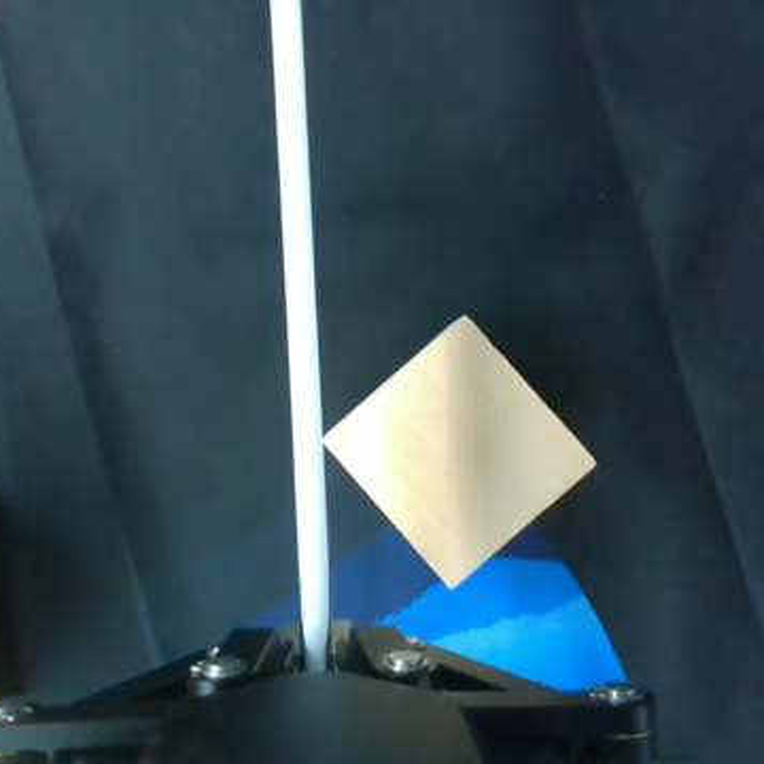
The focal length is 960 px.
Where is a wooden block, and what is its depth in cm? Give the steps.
Position in the image: (455, 446)
Edge pixels: (394, 377), (525, 527)
Size in the image = √((525 − 394)² + (527 − 377)²) = 199 px
Physical size ≈ 6.0 cm
Depth = focal length × physical size ÷ size in the image = 960 × 6.0 ÷ 199 = 28.9 cm
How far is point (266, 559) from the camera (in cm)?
34.5
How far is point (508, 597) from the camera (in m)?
0.343
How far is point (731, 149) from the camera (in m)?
0.346
